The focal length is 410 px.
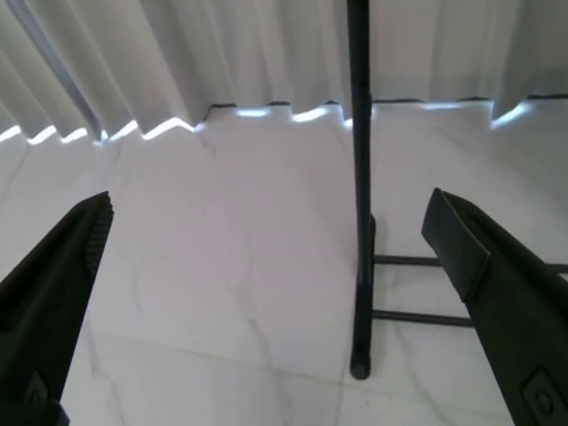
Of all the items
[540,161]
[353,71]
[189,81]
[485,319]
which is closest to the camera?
[485,319]

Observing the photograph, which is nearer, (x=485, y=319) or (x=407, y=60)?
(x=485, y=319)

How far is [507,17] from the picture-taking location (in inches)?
43.38

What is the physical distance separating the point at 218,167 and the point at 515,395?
3.962 feet

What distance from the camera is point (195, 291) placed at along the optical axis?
103.1cm

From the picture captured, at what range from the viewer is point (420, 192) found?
1133 millimetres

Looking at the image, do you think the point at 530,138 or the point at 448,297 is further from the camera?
the point at 530,138

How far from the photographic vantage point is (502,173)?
1.14m

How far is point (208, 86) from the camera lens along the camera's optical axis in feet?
4.72

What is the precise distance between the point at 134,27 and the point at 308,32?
1.690 feet

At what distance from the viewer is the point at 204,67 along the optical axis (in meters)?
1.38

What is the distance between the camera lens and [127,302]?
3.381 ft

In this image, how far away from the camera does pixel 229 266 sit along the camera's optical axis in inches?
41.98

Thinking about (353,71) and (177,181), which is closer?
(353,71)

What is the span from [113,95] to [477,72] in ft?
3.79

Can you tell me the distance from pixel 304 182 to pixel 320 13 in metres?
0.47

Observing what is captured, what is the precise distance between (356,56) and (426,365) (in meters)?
0.65

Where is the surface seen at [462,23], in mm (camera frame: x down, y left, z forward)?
(-508, -472, 1156)

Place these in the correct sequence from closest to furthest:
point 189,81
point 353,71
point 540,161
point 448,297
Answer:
point 353,71, point 448,297, point 540,161, point 189,81

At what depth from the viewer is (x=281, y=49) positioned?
1.25 m

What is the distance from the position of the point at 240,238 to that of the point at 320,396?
45.3 centimetres

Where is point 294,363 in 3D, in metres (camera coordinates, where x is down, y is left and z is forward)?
(0.324, -0.019, 0.888)

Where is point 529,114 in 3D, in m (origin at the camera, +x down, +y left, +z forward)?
(-0.283, -0.696, 1.258)
